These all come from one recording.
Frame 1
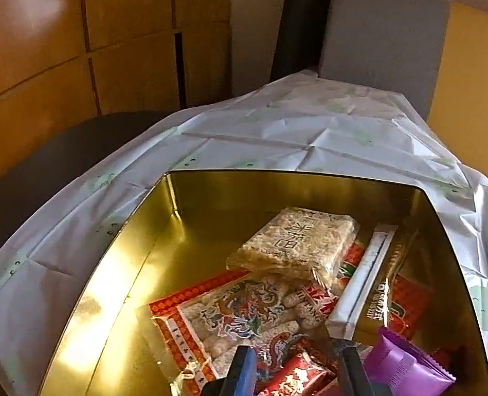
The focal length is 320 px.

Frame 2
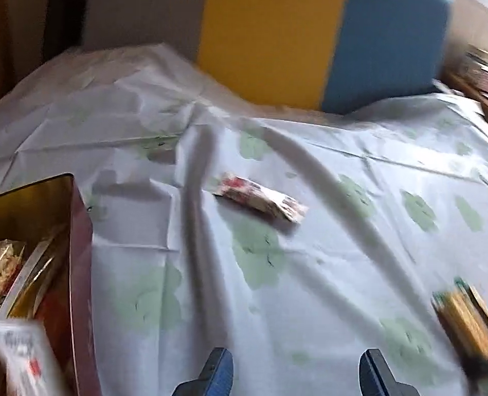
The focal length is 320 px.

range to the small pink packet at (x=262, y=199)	28.6 cm
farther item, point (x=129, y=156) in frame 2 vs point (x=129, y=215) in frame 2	point (x=129, y=156) in frame 2
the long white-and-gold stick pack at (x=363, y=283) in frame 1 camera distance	21.7 cm
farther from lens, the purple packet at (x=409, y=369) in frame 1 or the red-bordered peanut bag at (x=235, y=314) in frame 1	the red-bordered peanut bag
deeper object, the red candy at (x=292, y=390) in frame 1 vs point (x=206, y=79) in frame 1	point (x=206, y=79) in frame 1
